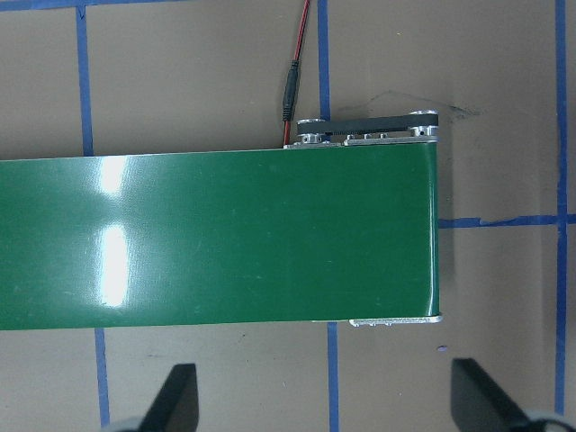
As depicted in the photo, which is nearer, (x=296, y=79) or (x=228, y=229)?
(x=228, y=229)

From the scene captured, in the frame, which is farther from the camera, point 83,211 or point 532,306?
point 532,306

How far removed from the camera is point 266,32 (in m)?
0.415

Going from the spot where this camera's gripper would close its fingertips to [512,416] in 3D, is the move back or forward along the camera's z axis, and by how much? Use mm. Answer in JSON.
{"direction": "back", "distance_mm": 50}

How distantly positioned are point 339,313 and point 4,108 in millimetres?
394

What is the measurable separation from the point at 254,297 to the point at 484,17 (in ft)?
1.160

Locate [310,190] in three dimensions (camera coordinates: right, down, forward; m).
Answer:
(0.015, -0.020, 0.362)

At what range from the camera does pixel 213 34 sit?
416 mm

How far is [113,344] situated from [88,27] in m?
0.326

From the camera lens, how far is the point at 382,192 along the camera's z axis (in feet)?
1.183

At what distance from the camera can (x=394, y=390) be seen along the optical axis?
17.18 inches

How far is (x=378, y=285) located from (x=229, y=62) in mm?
261

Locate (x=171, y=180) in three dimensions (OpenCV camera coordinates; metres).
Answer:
(-0.107, -0.029, 0.364)

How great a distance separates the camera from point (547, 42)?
0.412 metres

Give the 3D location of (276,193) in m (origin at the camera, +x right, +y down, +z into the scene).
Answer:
(-0.014, -0.018, 0.363)

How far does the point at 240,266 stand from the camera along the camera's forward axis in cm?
36.8

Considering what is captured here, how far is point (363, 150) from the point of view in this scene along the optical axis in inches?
14.08

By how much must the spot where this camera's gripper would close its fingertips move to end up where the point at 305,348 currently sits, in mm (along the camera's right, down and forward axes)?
(2, 81, 275)

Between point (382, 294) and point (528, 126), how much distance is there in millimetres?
231

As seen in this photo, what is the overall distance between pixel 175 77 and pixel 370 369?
360mm

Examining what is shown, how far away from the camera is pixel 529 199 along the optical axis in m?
0.422

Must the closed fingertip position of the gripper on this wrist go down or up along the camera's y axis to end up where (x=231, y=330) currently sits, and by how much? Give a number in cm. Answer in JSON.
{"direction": "down", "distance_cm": 6.2}

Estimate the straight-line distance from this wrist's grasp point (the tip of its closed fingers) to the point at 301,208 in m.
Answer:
0.214

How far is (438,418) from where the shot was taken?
43.8 cm

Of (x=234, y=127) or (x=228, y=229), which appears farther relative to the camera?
(x=234, y=127)
